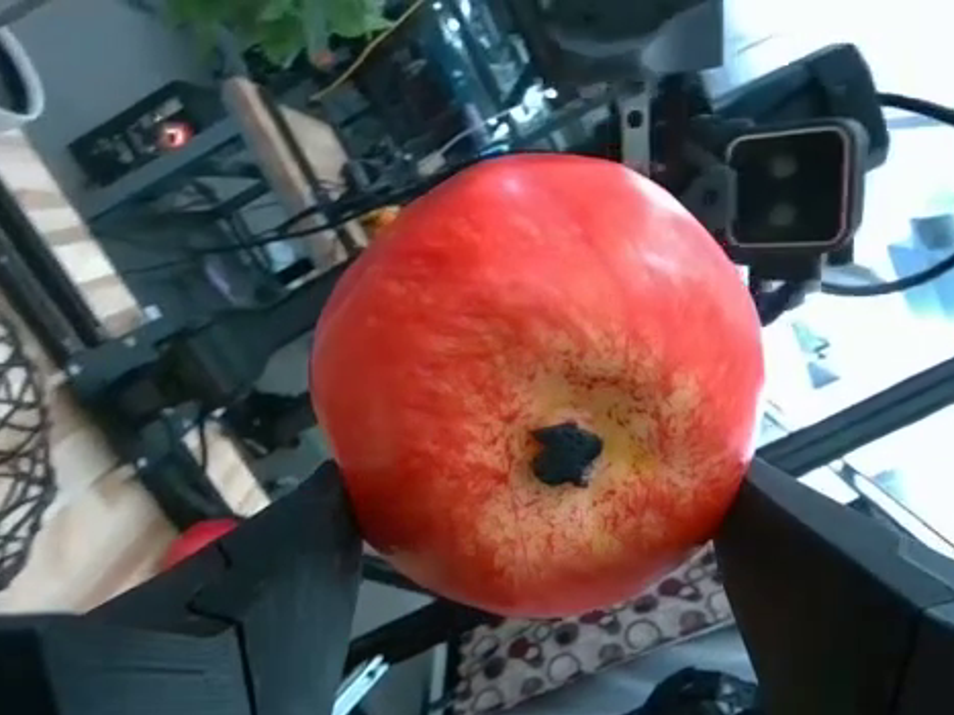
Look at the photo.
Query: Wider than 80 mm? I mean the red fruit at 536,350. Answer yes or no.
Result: No
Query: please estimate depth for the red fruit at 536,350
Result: 84 mm
